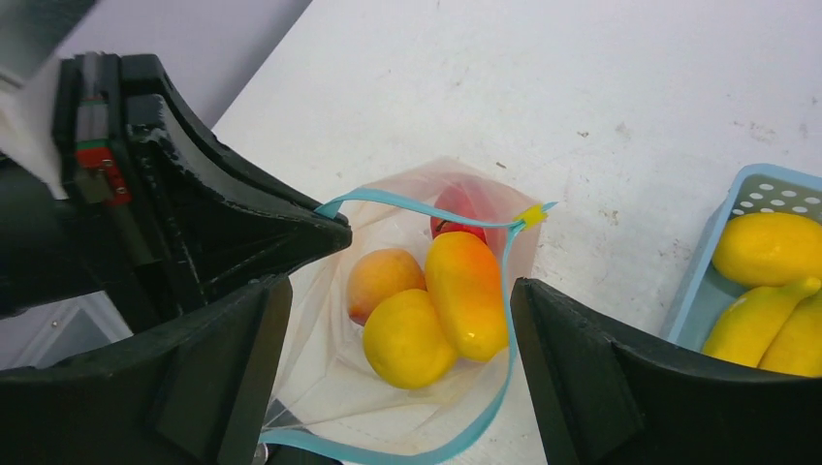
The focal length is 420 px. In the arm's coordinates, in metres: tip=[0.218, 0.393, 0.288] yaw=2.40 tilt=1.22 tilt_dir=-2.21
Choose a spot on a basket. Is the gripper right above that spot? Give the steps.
Basket: pixel (772, 188)
Where the gripper would land: (461, 325)
Gap right in the image: about 0.232 m
Gap up in the image: about 0.103 m
Image right, in the arm's axes = (cos(yaw), sin(yaw)) = (cos(2.40), sin(2.40)) = (-0.737, 0.675)
Image up, in the arm's axes = (-sin(yaw), cos(yaw)) = (-0.675, -0.737)
Move = gap right * image right + gap up * image up = 0.232 * (-0.737, 0.675) + 0.103 * (-0.675, -0.737) = (-0.241, 0.081) m
New position = tip + move = (0.218, 0.393) + (-0.241, 0.081) = (-0.023, 0.474) m
Length of the move = sqrt((-0.241)^2 + 0.081^2) = 0.254 m
Lined up (within 0.02 m)? 0.254 >= 0.02, so no
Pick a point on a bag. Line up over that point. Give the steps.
Bag: pixel (363, 421)
Where the gripper would land: (461, 325)
Gap right in the image: about -0.124 m
Gap up in the image: about -0.075 m
Image right, in the arm's axes = (cos(yaw), sin(yaw)) = (cos(2.40), sin(2.40)) = (-0.737, 0.675)
Image up, in the arm's axes = (-sin(yaw), cos(yaw)) = (-0.675, -0.737)
Move = gap right * image right + gap up * image up = -0.124 * (-0.737, 0.675) + (-0.075) * (-0.675, -0.737) = (0.142, -0.028) m
New position = tip + move = (0.218, 0.393) + (0.142, -0.028) = (0.360, 0.365) m
Length of the move = sqrt(0.142^2 + (-0.028)^2) = 0.145 m
Lined up before the move (within 0.02 m)? 0.145 >= 0.02, so no
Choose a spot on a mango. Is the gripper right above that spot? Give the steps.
Mango: pixel (463, 280)
Where the gripper would land: (461, 325)
Gap right in the image: about 0.002 m
Gap up in the image: about 0.032 m
Image right, in the arm's axes = (cos(yaw), sin(yaw)) = (cos(2.40), sin(2.40)) = (-0.737, 0.675)
Image up, in the arm's axes = (-sin(yaw), cos(yaw)) = (-0.675, -0.737)
Move = gap right * image right + gap up * image up = 0.002 * (-0.737, 0.675) + 0.032 * (-0.675, -0.737) = (-0.023, -0.022) m
New position = tip + move = (0.218, 0.393) + (-0.023, -0.022) = (0.195, 0.371) m
Length of the move = sqrt((-0.023)^2 + (-0.022)^2) = 0.032 m
Lined up (within 0.02 m)? 0.032 >= 0.02, so no
